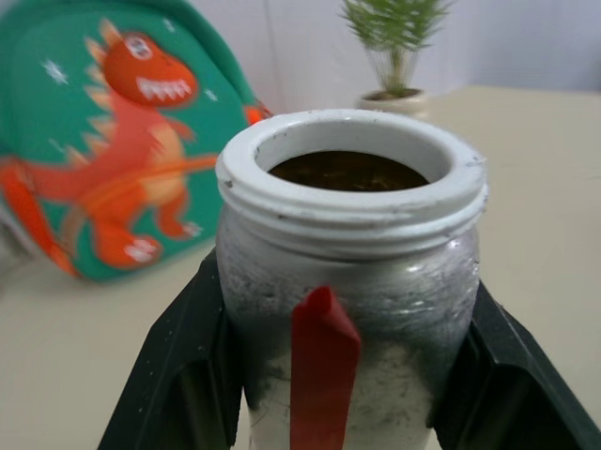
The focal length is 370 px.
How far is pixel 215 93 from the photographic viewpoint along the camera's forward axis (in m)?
0.377

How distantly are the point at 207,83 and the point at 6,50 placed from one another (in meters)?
0.165

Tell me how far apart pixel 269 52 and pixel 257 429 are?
1.929ft

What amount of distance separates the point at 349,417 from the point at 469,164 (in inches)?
1.85

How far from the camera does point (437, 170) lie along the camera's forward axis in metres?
0.064

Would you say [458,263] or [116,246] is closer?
[458,263]

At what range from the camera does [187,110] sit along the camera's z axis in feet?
1.189

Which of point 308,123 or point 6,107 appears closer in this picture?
point 308,123

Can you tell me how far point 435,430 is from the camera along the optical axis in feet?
0.234

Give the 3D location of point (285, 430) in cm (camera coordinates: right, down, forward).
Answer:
(-0.3, 3.9, 6.9)

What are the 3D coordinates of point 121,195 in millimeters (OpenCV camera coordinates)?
(-160, -28, 330)

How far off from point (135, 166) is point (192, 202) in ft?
0.196

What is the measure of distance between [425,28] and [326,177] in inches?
19.13

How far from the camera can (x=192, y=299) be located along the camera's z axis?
0.218ft

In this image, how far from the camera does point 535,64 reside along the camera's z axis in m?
0.846

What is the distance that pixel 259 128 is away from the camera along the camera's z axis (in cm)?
6.7

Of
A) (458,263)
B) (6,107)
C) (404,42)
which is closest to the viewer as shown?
(458,263)

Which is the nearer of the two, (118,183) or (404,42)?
(118,183)

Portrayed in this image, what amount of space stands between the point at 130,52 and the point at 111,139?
0.088 m

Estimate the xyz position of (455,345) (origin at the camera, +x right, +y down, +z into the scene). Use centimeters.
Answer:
(2.6, 2.0, 6.0)

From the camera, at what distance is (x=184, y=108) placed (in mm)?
362

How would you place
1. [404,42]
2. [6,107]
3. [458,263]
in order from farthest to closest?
1. [404,42]
2. [6,107]
3. [458,263]

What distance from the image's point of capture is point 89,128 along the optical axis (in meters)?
0.325
